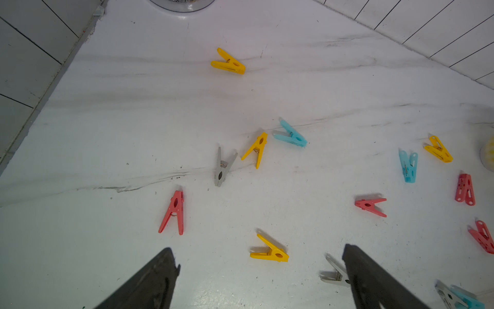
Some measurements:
Question: In which direction and by how much should the end effector translate sideways to align with the red clothespin at (175, 208)? I need it in cm. Just the number. Positive means right.
Answer: -10.7

Question: The red clothespin at (175, 208) is how far from the camera? I need it in cm. Just the number.
Answer: 23.7

Question: What's the planar correction from the current tool axis to the yellow clothespin at (232, 66)? I need it in cm. Just the number. Use signs: + is right and up.
Answer: (-3.5, +8.1)

